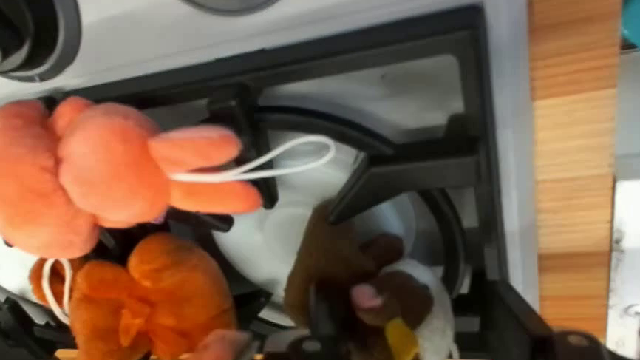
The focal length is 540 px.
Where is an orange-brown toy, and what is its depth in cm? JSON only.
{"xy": [149, 304], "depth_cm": 18.8}
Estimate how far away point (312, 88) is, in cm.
15.6
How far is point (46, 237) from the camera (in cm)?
16.3
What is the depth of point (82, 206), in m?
0.156
